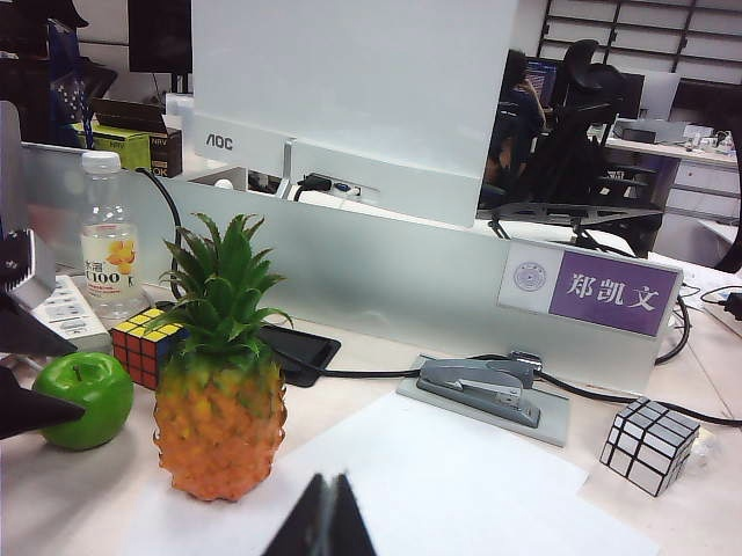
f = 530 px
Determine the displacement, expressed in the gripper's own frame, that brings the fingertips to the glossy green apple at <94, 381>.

You'd move 230 millimetres left, 221 millimetres down and 260 millimetres forward.

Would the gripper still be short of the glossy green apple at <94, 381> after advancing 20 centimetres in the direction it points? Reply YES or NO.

YES

